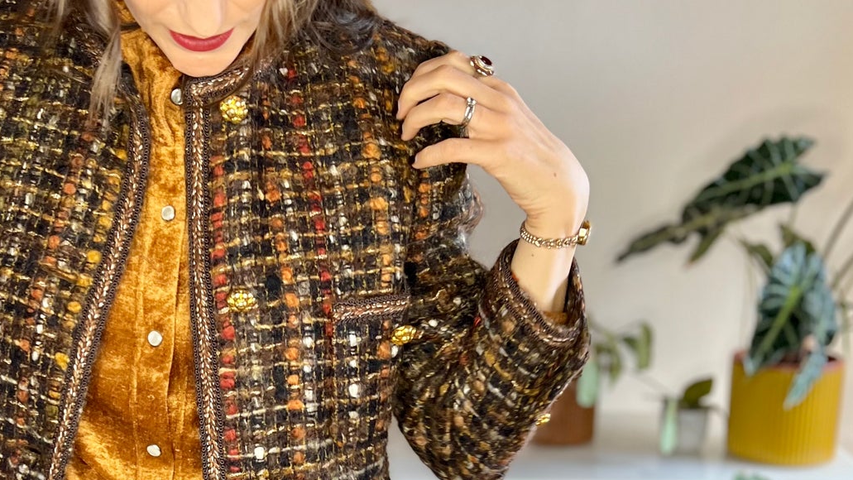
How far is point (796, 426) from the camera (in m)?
2.225
